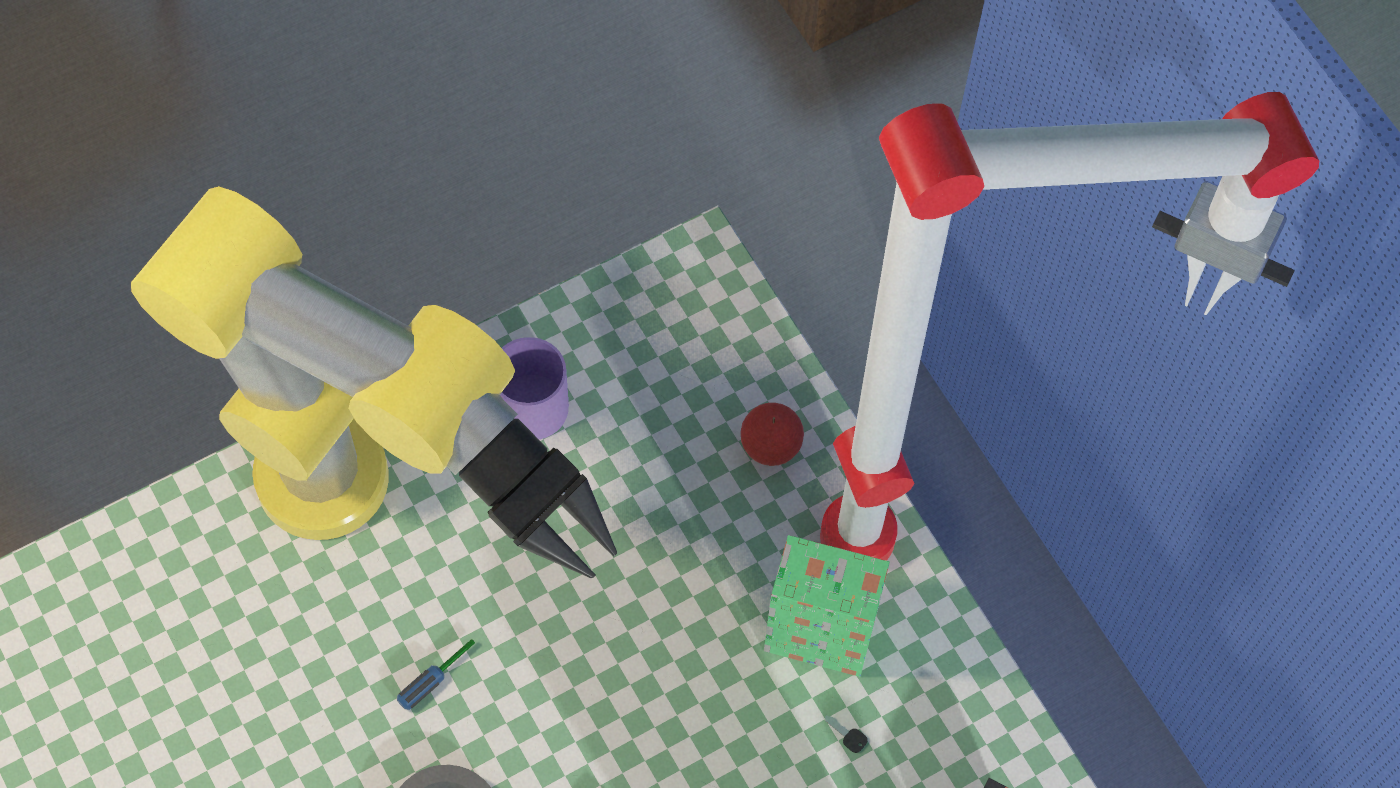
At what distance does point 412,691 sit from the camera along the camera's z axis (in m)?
2.401

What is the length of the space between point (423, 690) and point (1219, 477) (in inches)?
35.07

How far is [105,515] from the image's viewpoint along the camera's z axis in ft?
8.180

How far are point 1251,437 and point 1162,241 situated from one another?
225 mm

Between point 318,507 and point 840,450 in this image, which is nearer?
point 840,450

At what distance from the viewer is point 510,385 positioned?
8.397 ft

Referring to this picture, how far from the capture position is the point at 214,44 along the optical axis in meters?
3.550

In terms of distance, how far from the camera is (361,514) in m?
2.467

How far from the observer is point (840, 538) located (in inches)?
96.89

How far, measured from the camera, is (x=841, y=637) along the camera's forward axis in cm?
234.7

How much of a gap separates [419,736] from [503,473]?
0.377m

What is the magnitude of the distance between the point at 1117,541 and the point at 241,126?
1399 mm

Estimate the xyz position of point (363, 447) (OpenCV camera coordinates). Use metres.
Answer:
(-0.346, 0.055, 2.493)

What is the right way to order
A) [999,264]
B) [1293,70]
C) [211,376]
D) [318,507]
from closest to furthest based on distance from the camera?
[1293,70] → [318,507] → [999,264] → [211,376]

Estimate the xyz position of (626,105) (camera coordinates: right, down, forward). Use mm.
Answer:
(-107, -419, 3520)

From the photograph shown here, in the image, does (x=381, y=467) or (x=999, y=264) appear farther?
(x=999, y=264)

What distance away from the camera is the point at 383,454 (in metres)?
2.493
